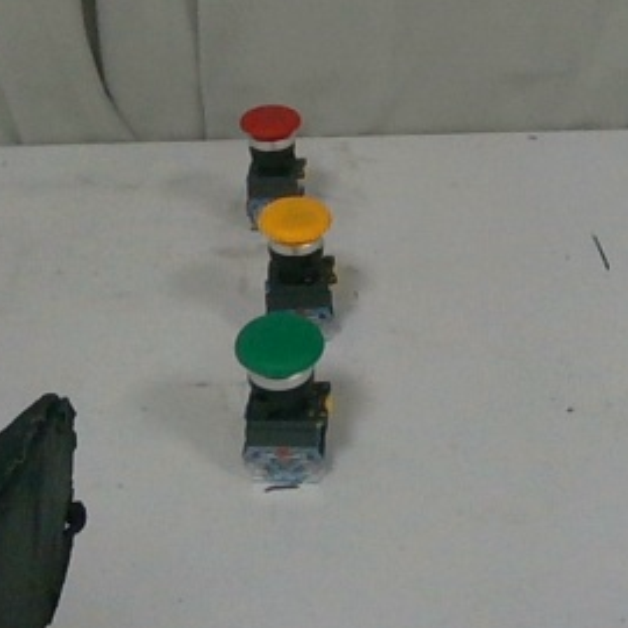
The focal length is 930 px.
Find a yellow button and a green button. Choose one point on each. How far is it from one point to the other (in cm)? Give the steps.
Yellow button: pixel (296, 219), depth: about 48.6 cm
Green button: pixel (280, 343), depth: about 40.2 cm
Offset in the image plane: about 5.1 cm
Depth offset = 48.6 - 40.2 = 8.4 cm
Straight-line distance = sqrt(offset in the image plane^2 + depth offset^2) = sqrt(5.1^2 + 8.4^2) = 9.8 cm
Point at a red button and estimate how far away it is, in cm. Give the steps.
Pixel: (270, 122)
Edges: (240, 123), (298, 123)
Span in the image = 298 - 240 = 58 px
Physical span: about 3.6 cm
Depth = focal length * physical span / span in the image = 930 * 3.6 / 58 = 57.7 cm
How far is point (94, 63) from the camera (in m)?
0.66
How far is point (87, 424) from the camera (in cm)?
46.3
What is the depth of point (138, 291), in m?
0.56
